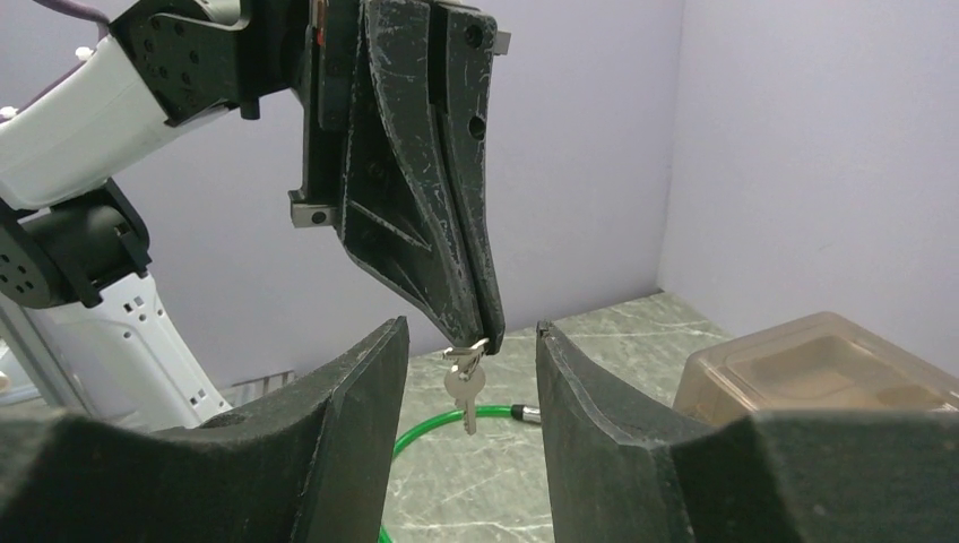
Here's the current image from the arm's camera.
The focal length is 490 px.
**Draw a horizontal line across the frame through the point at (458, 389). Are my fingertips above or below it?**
above

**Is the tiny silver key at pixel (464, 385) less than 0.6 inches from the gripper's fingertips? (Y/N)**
N

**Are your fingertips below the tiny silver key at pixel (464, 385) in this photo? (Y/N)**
N

